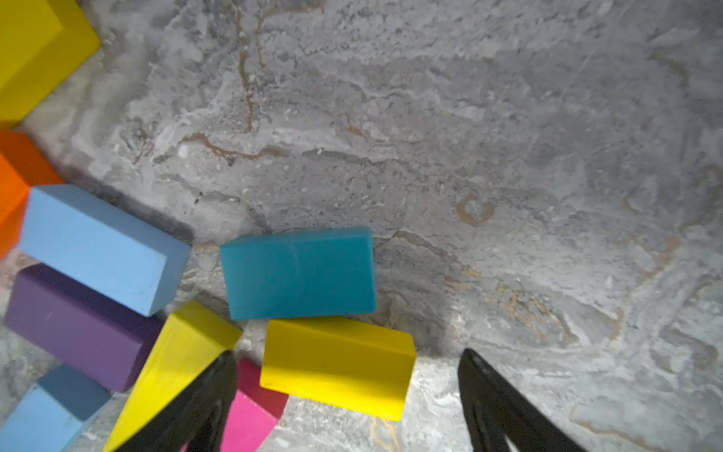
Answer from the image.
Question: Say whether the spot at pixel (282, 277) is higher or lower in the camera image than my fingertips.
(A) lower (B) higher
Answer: B

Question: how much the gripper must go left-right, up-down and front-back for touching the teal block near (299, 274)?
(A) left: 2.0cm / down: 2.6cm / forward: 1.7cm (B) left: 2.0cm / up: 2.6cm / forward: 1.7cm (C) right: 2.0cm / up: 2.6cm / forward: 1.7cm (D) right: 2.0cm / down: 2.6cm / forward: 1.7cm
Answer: B

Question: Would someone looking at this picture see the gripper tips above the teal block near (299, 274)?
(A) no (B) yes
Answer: A

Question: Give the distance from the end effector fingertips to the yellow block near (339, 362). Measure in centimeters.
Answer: 0.8cm

